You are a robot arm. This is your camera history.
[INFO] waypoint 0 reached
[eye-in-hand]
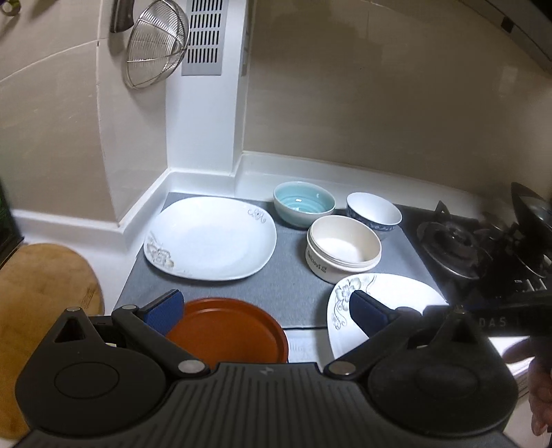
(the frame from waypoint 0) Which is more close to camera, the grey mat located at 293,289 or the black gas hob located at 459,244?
the grey mat
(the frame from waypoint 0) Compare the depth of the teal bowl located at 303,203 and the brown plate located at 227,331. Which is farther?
The teal bowl is farther.
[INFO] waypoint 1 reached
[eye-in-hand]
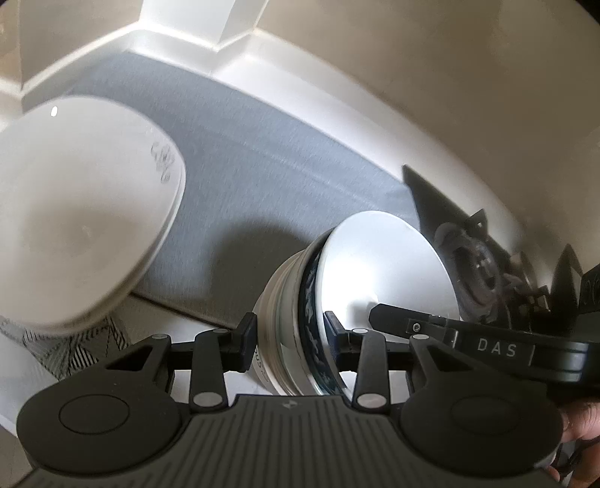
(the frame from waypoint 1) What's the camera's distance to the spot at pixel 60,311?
About 0.125 metres.
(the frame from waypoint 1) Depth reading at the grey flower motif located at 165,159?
The camera is 0.210 metres from the grey flower motif located at 165,159.
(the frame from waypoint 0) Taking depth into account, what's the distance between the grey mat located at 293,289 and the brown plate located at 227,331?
0.120 metres or so.
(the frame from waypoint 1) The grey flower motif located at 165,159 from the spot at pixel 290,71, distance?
~0.368 metres
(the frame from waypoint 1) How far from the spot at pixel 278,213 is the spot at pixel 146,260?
Looks like 0.151 metres.
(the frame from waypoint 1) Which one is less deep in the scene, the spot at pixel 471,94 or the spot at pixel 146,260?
Closer: the spot at pixel 146,260
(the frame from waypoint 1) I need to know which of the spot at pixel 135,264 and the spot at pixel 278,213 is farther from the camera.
The spot at pixel 278,213, I'd say.
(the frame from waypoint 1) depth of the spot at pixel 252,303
I'd estimate 0.233 metres.
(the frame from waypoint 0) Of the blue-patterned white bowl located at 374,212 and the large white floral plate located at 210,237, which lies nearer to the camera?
The large white floral plate sits closer.
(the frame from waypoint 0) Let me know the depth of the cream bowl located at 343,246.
Looks like 0.461 metres.
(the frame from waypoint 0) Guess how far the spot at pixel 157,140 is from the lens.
Around 0.460 metres.
